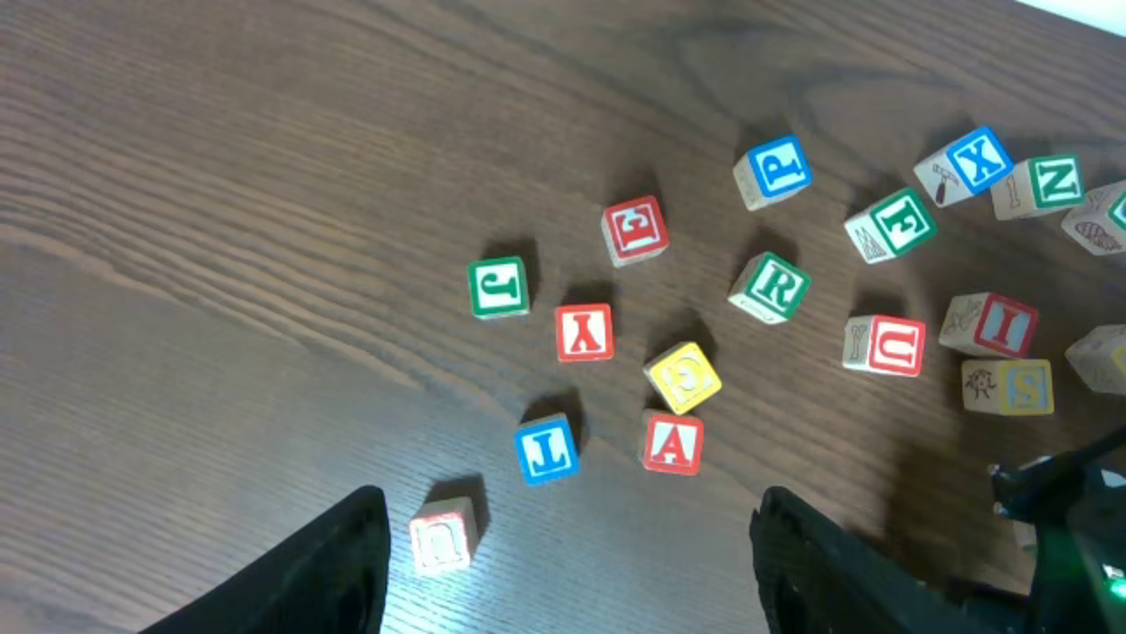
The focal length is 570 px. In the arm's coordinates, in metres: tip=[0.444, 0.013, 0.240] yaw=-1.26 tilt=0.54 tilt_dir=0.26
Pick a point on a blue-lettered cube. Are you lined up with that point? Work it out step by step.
Blue-lettered cube: pixel (546, 439)
Where the gripper would land: (552, 406)
Gap right in the image ~ -0.003 m
Gap up in the image ~ -0.015 m
Image right, in the arm's axes = (cos(yaw), sin(yaw)) = (cos(-1.26), sin(-1.26)) = (0.306, -0.952)
Image up, in the arm's axes = (-sin(yaw), cos(yaw)) = (0.952, 0.306)
Move = gap right * image right + gap up * image up = -0.003 * (0.306, -0.952) + (-0.015) * (0.952, 0.306) = (-0.015, -0.002) m
Target = tip + move = (0.444, 0.013) + (-0.015, -0.002) = (0.429, 0.011) m
Distance to move = sqrt((-0.015)**2 + (-0.002)**2) = 0.015 m
Lined up (within 0.02 m)? 0.015 < 0.02, so yes
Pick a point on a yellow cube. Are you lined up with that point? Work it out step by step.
Yellow cube: pixel (681, 375)
Where the gripper would land: (552, 406)
Gap right in the image ~ 0.070 m
Gap up in the image ~ 0.019 m
Image right, in the arm's axes = (cos(yaw), sin(yaw)) = (cos(-1.26), sin(-1.26)) = (0.306, -0.952)
Image up, in the arm's axes = (-sin(yaw), cos(yaw)) = (0.952, 0.306)
Move = gap right * image right + gap up * image up = 0.070 * (0.306, -0.952) + 0.019 * (0.952, 0.306) = (0.040, -0.061) m
Target = tip + move = (0.444, 0.013) + (0.040, -0.061) = (0.484, -0.048) m
Distance to move = sqrt(0.040**2 + (-0.061)**2) = 0.073 m
Lined up (within 0.02 m)? 0.073 >= 0.02, so no
